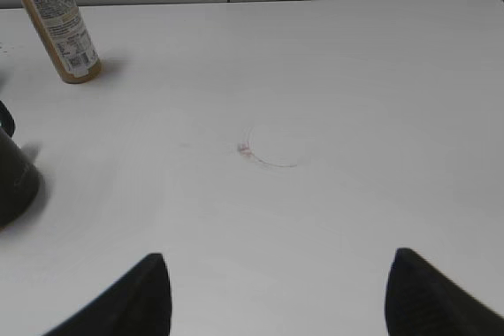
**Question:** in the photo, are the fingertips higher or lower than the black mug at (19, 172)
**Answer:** lower

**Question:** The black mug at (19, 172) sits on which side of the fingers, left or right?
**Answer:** left

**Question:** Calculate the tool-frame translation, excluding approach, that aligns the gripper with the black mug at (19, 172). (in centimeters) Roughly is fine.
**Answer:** 23 cm left, 7 cm down

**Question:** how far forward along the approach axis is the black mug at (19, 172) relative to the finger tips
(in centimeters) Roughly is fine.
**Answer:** roughly 27 cm

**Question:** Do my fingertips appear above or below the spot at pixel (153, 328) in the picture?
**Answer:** above

